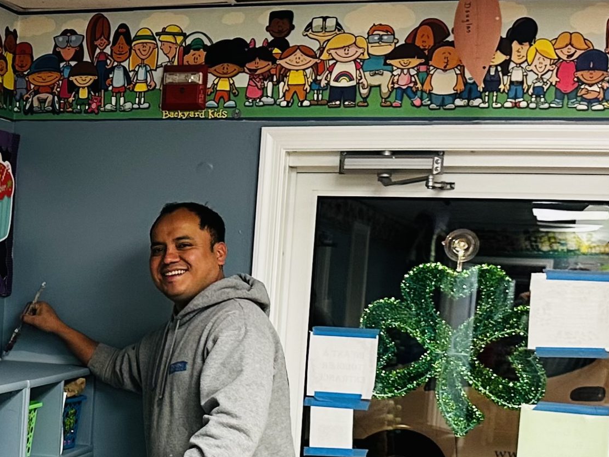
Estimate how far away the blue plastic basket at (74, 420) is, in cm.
311.1
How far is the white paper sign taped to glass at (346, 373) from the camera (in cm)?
304.7
